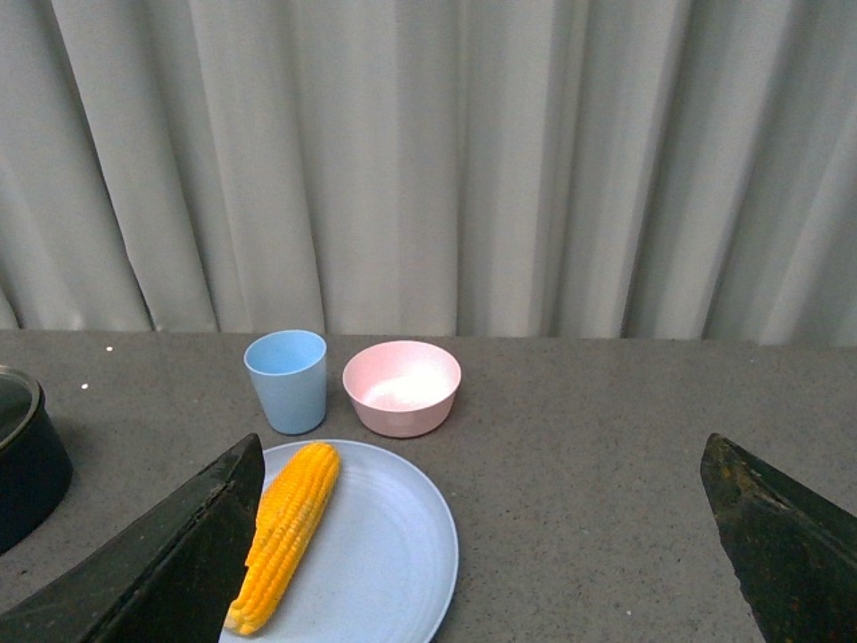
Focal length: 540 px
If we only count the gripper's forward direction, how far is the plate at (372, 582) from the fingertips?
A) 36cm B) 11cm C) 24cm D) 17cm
D)
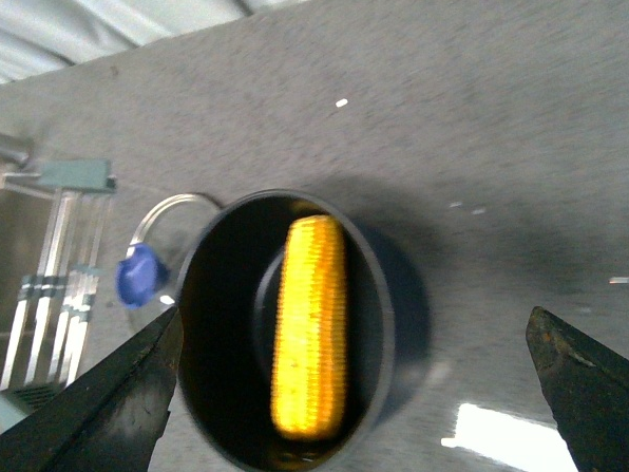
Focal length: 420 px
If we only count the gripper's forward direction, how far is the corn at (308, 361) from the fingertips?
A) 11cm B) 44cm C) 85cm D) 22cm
A)
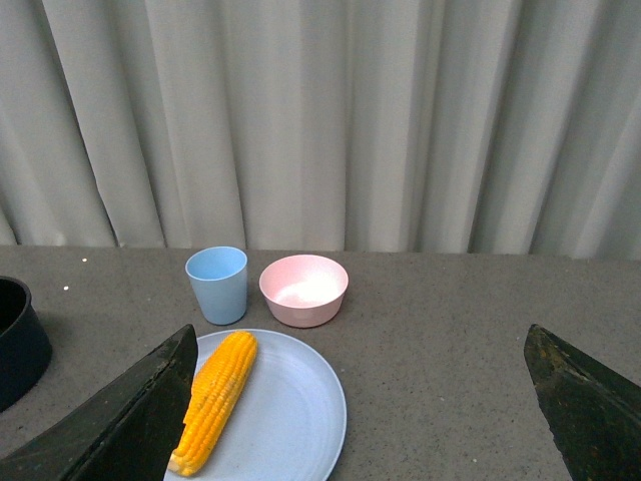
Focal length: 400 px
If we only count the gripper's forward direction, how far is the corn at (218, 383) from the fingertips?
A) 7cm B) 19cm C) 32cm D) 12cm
B)
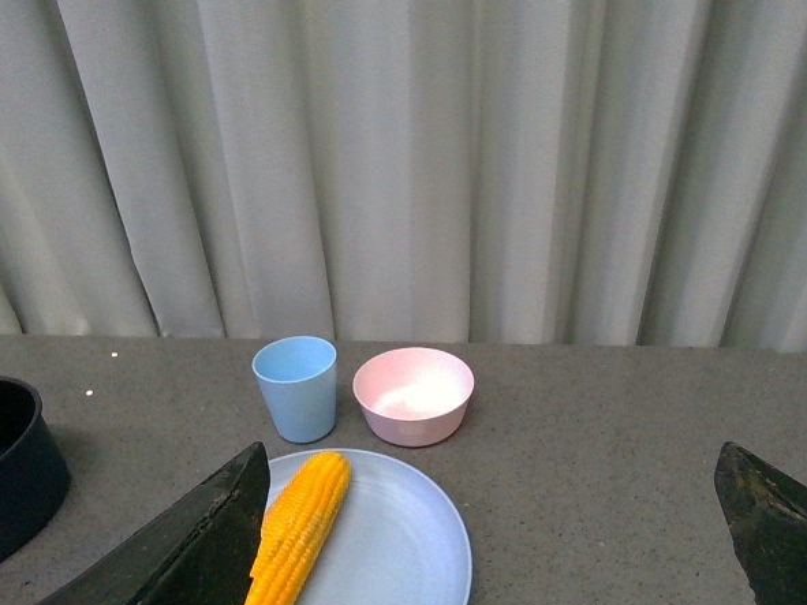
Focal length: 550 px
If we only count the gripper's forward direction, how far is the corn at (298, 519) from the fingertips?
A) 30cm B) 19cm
B)
